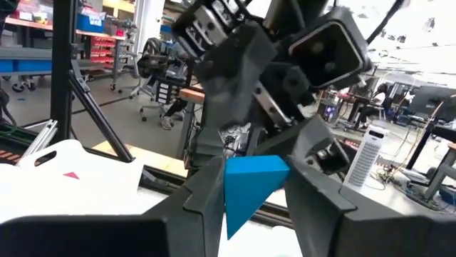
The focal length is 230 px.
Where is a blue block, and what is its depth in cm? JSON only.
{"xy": [251, 187], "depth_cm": 9.0}
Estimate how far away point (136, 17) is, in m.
4.740
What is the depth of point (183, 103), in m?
2.028
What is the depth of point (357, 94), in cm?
485.8
